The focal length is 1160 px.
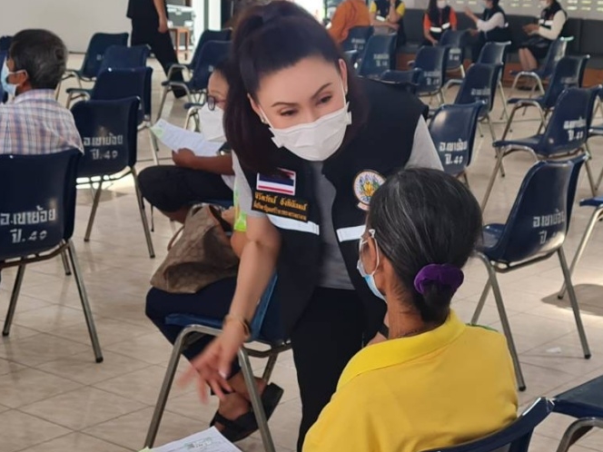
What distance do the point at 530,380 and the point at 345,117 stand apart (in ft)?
6.66

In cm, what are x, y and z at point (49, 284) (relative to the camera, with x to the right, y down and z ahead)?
(-113, 26, 530)

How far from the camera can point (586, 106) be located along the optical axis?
677cm

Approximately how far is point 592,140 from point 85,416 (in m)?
7.40

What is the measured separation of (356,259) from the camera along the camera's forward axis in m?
2.48

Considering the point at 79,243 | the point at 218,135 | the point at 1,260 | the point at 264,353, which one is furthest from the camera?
the point at 79,243

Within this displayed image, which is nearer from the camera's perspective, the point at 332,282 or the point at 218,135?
the point at 332,282

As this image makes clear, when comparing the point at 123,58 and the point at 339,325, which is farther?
the point at 123,58

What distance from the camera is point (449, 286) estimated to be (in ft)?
5.59

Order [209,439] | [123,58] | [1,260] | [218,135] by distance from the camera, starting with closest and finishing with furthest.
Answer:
[209,439]
[1,260]
[218,135]
[123,58]

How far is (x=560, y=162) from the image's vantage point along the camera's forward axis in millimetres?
4154

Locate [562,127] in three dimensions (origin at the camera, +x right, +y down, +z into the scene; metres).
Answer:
(1.50, -0.57, 6.62)

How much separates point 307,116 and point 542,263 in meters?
3.63

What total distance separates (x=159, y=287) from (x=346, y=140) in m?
1.07

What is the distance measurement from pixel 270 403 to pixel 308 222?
47.6 inches

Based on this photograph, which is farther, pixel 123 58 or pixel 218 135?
pixel 123 58

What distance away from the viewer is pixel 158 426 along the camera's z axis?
3.47 m

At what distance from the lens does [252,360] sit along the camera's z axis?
4.43 m

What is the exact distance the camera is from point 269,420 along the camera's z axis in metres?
3.79

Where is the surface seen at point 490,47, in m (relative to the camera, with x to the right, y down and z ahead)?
(1.84, -1.74, 11.23)

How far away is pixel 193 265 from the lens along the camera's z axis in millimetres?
3289

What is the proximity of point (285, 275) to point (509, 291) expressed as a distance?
2857 mm

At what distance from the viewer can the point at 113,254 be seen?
5.86 m
